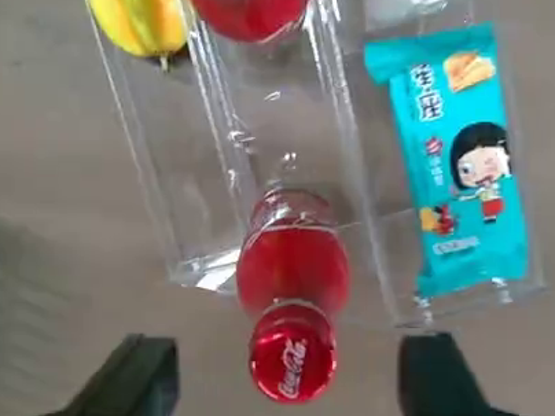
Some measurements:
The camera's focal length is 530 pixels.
1. If you stretched a string from pixel (374, 169) straight to the red drink bottle near (291, 290), how long would it be? Give it in inches. No need to be exact.
9 inches
2. How far is pixel (227, 136) from pixel (546, 240)? Give it in inches. No need to be exact.
11 inches
3. How far from the camera would you say the red drink bottle near (291, 290) is? Give it in inches. No need to be exact.
8 inches
4. Now find how far pixel (55, 201) is from pixel (47, 35). Give it in inches. No need to be exact.
5 inches
5. Does pixel (322, 284) or pixel (546, 240) sit farther from the camera?
pixel (546, 240)
6. Checking: how far is pixel (227, 136) from my camera right now? Give it in inches. No need to be exact.
16 inches
7. Estimate the distance from the camera to pixel (374, 169). Give it in inches. No need to be exact.
16 inches
8. What's the range from the camera to pixel (47, 35)? Give it in inches. No need to be exact.
16 inches
